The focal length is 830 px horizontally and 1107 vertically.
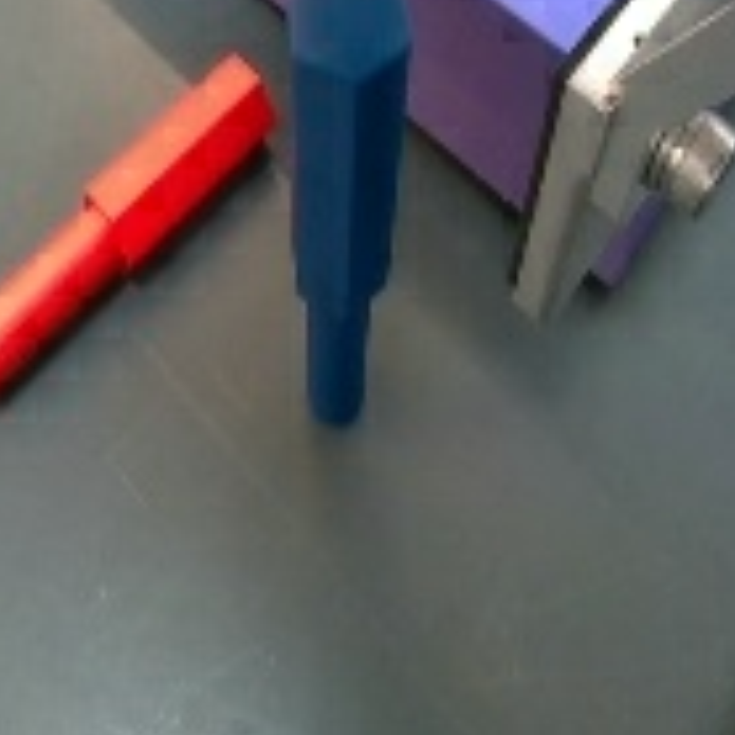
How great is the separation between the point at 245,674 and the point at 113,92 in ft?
0.475

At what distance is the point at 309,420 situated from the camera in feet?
0.717

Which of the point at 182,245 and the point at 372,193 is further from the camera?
the point at 182,245

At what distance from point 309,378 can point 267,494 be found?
24mm

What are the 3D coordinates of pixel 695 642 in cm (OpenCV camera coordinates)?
(7.7, 4.8, 20.4)

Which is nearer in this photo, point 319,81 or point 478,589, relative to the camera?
point 319,81

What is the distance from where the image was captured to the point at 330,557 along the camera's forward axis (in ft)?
0.673

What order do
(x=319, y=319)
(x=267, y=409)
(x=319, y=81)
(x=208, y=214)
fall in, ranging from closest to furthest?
(x=319, y=81) → (x=319, y=319) → (x=267, y=409) → (x=208, y=214)

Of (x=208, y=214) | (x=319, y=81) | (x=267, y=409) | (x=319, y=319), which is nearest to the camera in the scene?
(x=319, y=81)

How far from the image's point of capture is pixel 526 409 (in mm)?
223

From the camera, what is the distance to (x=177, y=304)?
229 millimetres

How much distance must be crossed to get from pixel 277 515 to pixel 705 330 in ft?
0.411

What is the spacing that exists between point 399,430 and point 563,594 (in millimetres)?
50

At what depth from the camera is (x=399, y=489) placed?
213 mm

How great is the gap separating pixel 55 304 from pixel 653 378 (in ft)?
0.527

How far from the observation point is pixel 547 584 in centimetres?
20.6

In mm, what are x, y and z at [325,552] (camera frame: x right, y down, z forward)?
(-11, 33, 206)

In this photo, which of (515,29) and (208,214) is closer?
(515,29)

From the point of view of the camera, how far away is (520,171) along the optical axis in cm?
23.1

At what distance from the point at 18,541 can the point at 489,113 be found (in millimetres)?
149

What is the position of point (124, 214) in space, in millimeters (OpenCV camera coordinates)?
(-65, -31, 215)

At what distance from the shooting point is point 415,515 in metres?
0.211

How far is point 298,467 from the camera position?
8.40 inches
